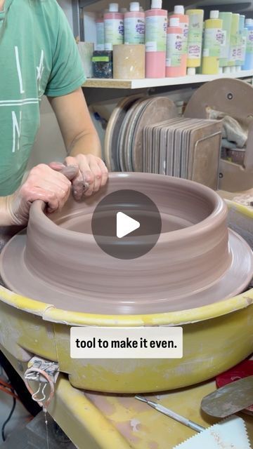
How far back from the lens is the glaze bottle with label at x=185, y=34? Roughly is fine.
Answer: 1.7 m
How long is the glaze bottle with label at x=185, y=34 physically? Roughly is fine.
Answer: 0.2 m
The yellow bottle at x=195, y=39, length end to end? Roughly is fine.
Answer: 0.2 m
